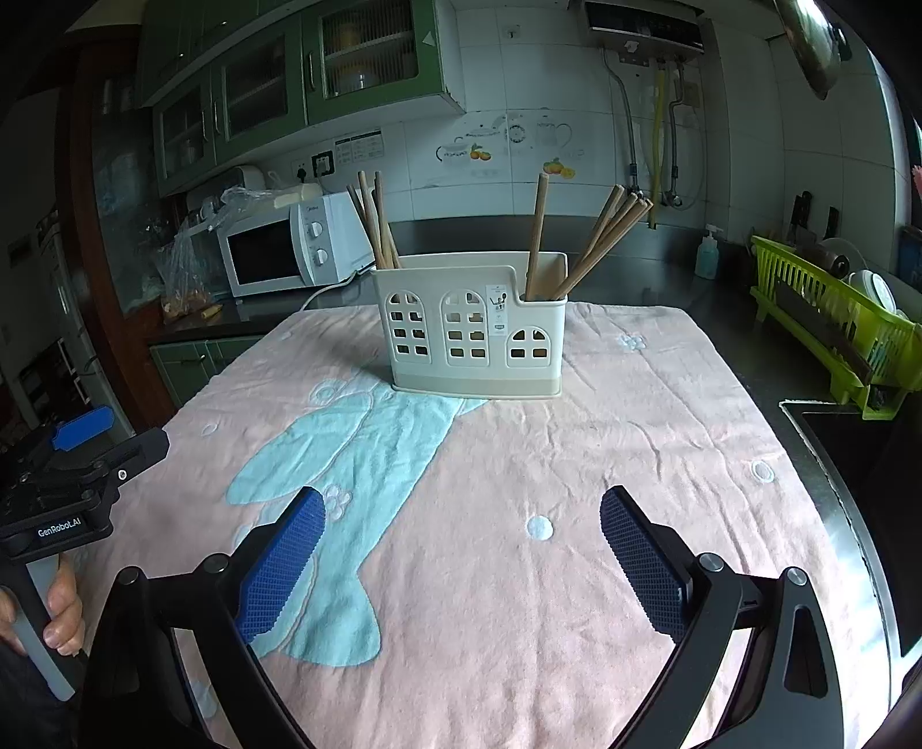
Input: Which way must the cream plastic utensil holder located at 462,331 move to reach the soap bottle, left or right?
Output: right
Input: The soap bottle is the goal; which way does the cream plastic utensil holder located at 462,331 move relative to the camera: farther or closer?
Output: farther
Input: Is the cream plastic utensil holder located at 462,331 narrow enough for fingers limited to a 20 inches opening?
Output: yes
